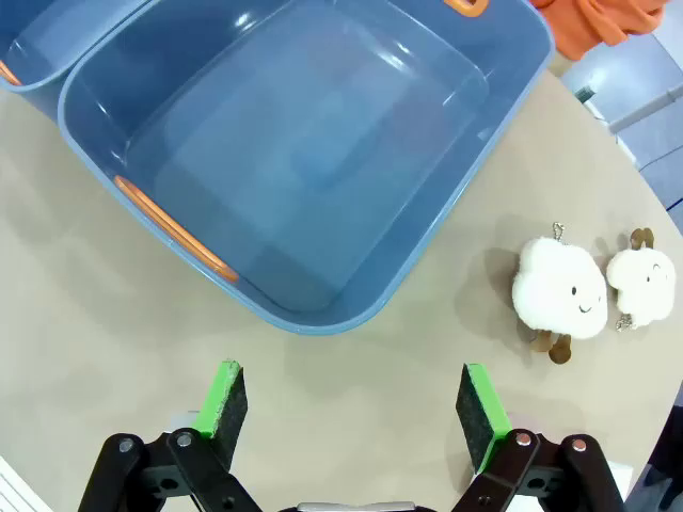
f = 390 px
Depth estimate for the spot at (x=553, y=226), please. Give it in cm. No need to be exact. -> Somewhere near 29cm.
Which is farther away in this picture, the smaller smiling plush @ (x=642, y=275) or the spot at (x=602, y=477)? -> That would be the smaller smiling plush @ (x=642, y=275).
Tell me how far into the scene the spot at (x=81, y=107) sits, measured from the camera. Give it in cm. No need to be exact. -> Maybe 17cm.
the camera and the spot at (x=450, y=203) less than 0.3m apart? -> yep
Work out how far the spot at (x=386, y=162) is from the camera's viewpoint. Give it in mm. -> 261mm, roughly.
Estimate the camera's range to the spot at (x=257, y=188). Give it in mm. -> 247mm.
